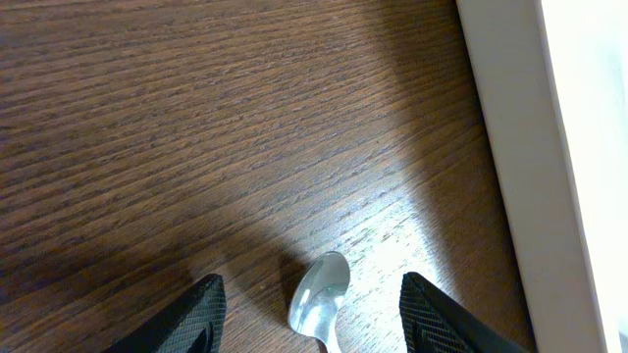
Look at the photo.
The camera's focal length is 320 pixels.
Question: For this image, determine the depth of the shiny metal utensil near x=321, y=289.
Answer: 11.7 centimeters

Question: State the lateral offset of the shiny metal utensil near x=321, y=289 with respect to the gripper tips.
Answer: 0.3 centimeters right

